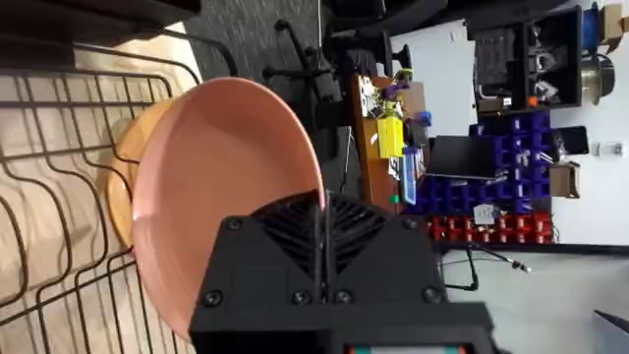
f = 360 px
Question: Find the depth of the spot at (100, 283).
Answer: 0.32 m, roughly.

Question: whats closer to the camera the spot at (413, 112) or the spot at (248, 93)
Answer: The spot at (248, 93) is closer to the camera.

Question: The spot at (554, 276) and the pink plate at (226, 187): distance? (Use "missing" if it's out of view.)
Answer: ~2.66 m

